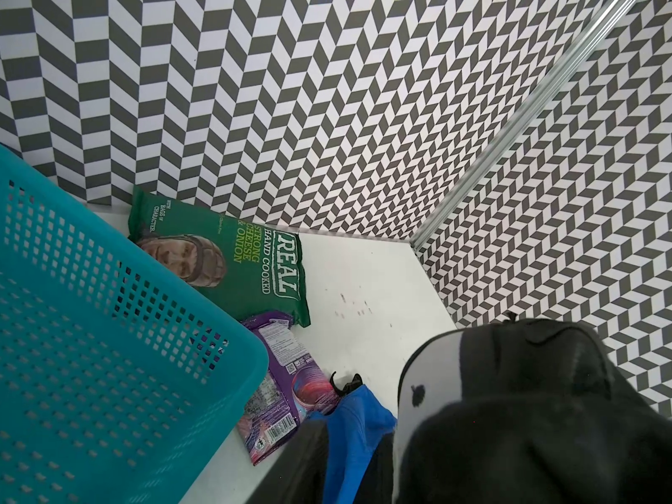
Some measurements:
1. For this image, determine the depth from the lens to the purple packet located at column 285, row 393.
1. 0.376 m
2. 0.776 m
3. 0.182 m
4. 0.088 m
1
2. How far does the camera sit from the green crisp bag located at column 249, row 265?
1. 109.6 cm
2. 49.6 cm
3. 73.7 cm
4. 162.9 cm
2
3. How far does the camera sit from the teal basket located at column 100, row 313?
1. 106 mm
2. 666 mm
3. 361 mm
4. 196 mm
3
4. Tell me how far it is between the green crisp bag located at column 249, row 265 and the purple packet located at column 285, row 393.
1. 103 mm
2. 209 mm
2
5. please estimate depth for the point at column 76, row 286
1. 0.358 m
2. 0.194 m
1
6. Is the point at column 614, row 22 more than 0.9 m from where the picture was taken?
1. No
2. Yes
1
